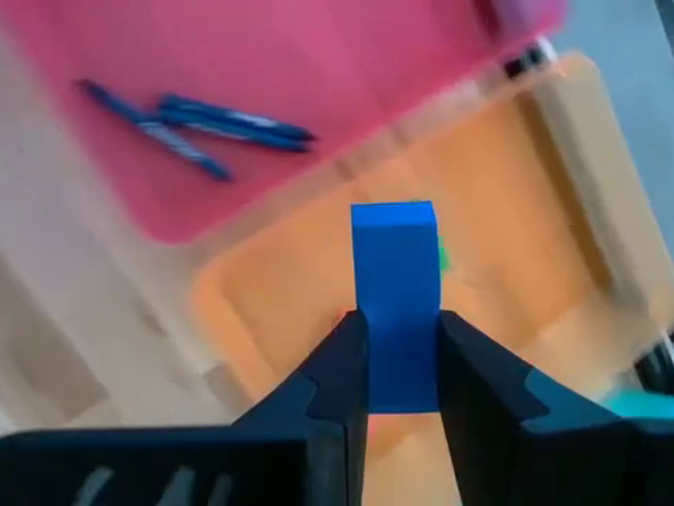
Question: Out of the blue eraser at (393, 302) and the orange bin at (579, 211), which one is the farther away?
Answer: The orange bin is deeper.

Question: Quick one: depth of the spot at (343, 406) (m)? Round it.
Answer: I'd say 0.06 metres.

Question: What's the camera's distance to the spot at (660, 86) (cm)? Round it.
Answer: It's roughly 145 centimetres from the lens.

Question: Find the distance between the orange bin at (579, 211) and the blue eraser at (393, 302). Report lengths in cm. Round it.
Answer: Roughly 28 centimetres in a straight line.

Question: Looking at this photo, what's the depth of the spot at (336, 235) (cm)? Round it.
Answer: About 29 centimetres from the camera.

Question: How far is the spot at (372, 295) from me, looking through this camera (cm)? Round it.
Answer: 10 centimetres.

